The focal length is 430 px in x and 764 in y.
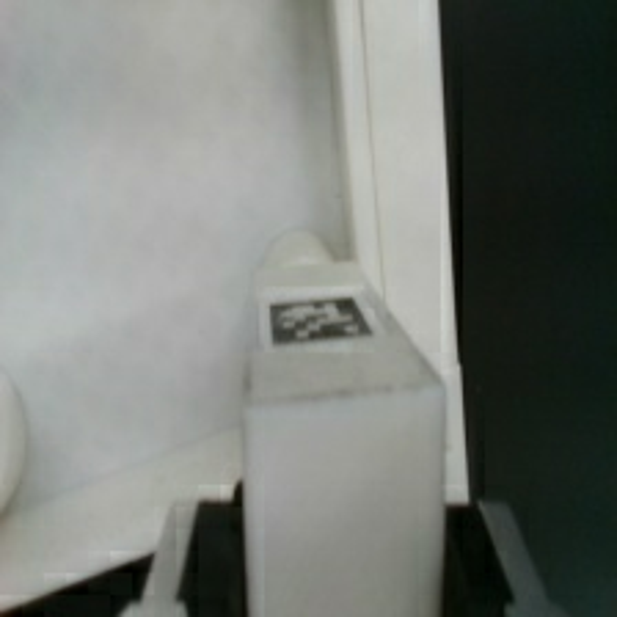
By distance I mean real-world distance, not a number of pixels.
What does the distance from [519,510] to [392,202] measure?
0.101m

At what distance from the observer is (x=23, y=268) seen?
14.7 centimetres

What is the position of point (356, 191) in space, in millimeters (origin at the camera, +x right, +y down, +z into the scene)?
(13, -18, 125)

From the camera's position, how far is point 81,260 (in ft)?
0.485

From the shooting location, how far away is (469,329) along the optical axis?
0.534ft

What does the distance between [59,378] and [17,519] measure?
3.2 centimetres

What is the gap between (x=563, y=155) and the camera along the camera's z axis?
15.6cm

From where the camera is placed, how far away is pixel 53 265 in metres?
0.147

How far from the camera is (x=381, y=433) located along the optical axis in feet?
0.218

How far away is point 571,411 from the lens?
0.171 metres

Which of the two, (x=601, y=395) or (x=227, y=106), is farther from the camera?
(x=601, y=395)

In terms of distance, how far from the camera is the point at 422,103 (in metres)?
0.122

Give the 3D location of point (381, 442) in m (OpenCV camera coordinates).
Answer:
(0.011, 0.012, 0.067)

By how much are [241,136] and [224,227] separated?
0.018 m

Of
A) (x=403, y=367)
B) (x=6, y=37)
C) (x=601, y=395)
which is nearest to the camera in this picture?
(x=403, y=367)

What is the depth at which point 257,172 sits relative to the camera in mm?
148

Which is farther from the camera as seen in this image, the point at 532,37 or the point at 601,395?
the point at 601,395

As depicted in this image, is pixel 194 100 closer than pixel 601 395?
Yes

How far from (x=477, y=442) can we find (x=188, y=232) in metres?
0.117

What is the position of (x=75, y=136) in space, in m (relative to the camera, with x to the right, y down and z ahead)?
(-0.077, -0.030, 0.142)

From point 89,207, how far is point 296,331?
98 mm

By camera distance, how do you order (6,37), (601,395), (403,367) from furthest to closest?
(601,395) → (6,37) → (403,367)

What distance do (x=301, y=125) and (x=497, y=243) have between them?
7.5 centimetres
